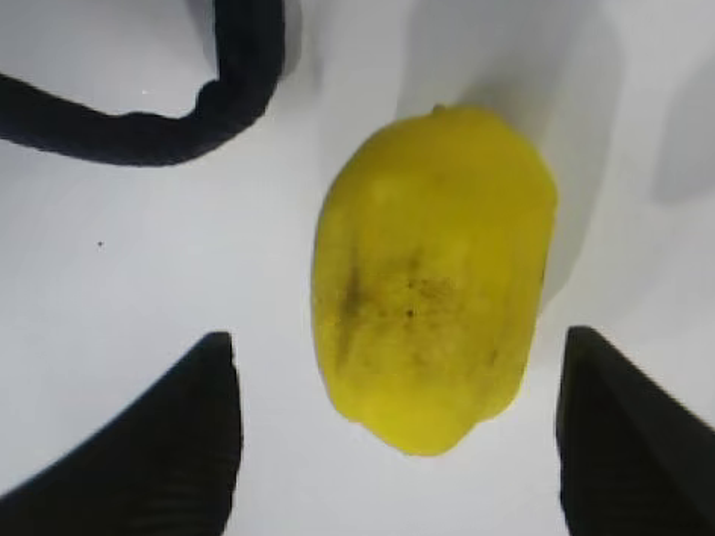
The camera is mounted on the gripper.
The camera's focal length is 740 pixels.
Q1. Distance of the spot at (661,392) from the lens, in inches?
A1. 3.7 in

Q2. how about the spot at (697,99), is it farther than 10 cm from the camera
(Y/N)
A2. Y

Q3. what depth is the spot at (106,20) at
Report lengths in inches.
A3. 7.8 in

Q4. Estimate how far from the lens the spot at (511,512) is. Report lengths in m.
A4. 0.203 m

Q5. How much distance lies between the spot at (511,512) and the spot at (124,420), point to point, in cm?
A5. 13.9 cm

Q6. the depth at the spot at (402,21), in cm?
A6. 16.7 cm

